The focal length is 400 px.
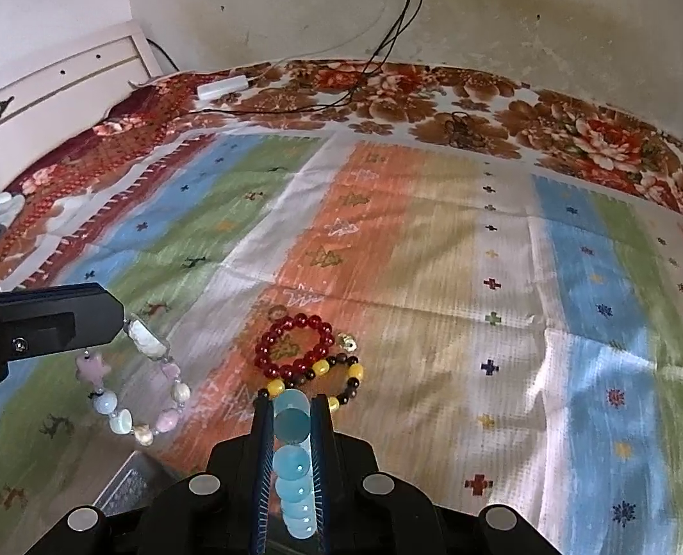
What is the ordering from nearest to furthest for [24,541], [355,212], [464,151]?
1. [24,541]
2. [355,212]
3. [464,151]

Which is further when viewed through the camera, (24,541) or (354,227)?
(354,227)

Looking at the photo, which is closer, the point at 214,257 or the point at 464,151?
the point at 214,257

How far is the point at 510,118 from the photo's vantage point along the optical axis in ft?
2.586

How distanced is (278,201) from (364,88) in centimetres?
52.5

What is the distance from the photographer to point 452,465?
0.838 ft

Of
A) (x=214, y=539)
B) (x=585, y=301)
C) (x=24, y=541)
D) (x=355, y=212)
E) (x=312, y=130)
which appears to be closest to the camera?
(x=214, y=539)

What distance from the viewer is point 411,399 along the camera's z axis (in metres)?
0.303

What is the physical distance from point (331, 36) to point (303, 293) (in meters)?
0.869

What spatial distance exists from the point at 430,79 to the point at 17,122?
3.439 feet

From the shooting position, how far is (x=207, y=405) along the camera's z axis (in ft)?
0.964

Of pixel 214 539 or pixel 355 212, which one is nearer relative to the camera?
pixel 214 539

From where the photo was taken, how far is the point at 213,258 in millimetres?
441

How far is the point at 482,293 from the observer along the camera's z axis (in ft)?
1.288

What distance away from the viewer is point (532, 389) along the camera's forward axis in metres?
0.302

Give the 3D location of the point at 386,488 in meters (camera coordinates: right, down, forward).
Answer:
(0.010, 0.043, 0.073)

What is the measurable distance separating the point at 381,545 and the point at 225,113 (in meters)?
0.958

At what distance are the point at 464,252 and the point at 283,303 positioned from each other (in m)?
0.219

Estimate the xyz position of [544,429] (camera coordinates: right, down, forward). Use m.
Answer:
(0.167, 0.116, 0.271)

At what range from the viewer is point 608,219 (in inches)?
20.98

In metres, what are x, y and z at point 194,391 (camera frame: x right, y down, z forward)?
(-0.121, 0.094, 0.300)

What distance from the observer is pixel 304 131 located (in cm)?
74.7

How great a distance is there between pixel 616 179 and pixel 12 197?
1233 millimetres
